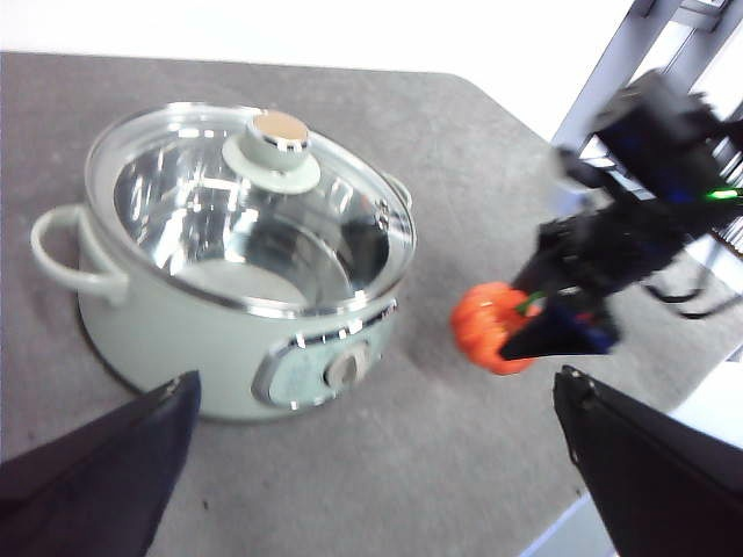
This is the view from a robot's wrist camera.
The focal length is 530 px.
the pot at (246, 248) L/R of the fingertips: Left.
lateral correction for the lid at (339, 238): Left.
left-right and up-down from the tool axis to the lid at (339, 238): 3.7 centimeters to the left and 6.4 centimeters down.
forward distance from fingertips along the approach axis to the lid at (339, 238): 35.6 centimeters.
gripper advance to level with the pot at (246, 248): 37.5 centimeters.
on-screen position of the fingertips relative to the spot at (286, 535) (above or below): Above.
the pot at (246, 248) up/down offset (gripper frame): 8.0 centimeters down.
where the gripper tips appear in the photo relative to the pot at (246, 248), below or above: Below.
